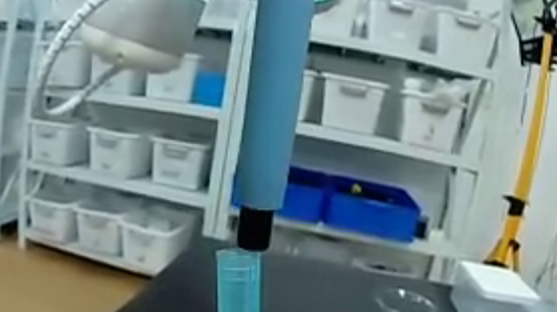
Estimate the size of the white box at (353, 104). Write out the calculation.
Physical span ≈ 25.6 cm
Edge pixels: (323, 99), (380, 109)
Apparent span = √((380 - 323)² + (109 - 99)²) = 58 px
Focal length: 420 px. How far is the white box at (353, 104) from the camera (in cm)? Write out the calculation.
Distance from the camera = focal length × physical span / apparent span = 420 × 25.6 / 58 = 185.4 cm
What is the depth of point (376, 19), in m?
1.711
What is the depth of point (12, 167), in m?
2.463
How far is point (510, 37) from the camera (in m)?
1.933
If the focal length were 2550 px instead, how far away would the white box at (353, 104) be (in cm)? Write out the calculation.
Distance from the camera = focal length × physical span / apparent span = 2550 × 25.6 / 58 = 1125.5 cm
